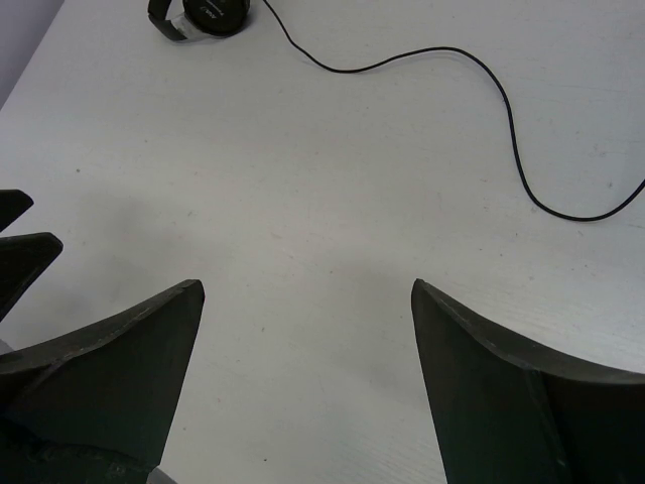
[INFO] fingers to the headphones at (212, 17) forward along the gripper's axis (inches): 15
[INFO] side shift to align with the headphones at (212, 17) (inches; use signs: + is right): -5
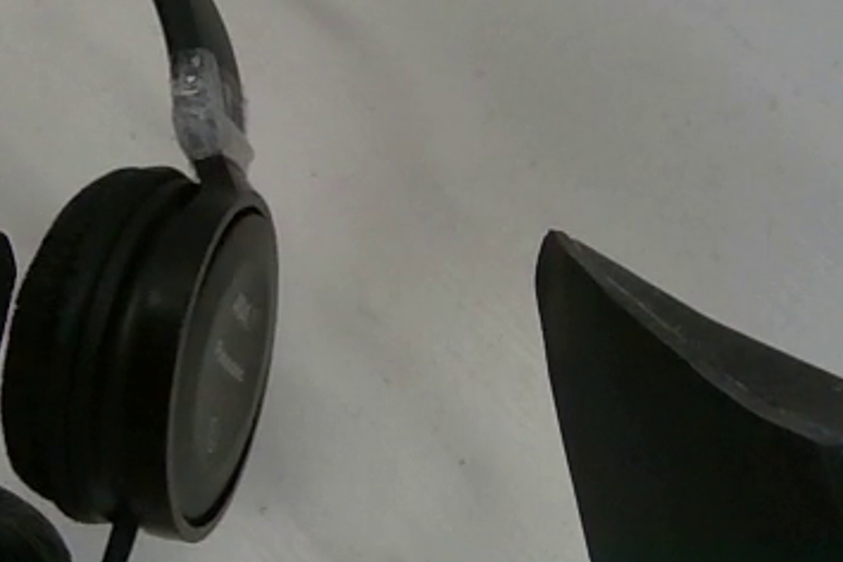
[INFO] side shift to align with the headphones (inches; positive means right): -1
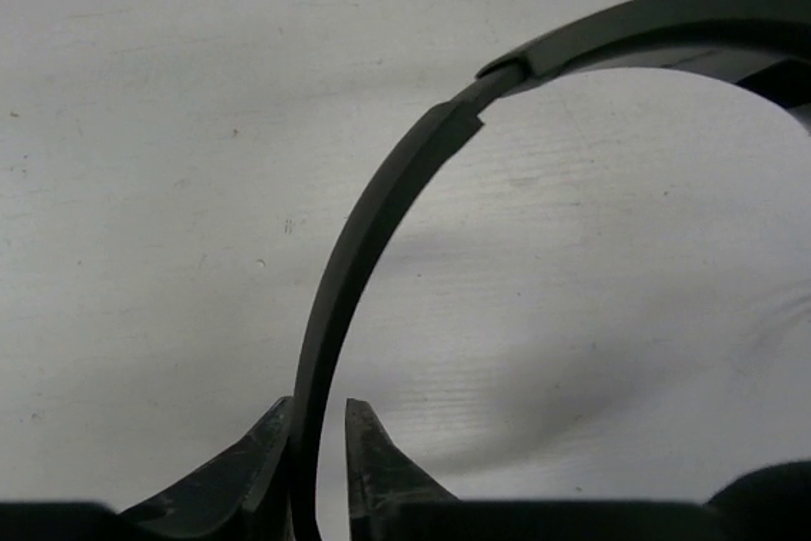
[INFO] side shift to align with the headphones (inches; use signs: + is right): +3
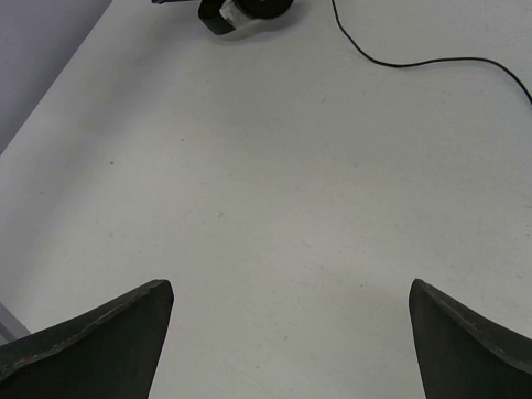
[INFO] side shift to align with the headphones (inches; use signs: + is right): -3
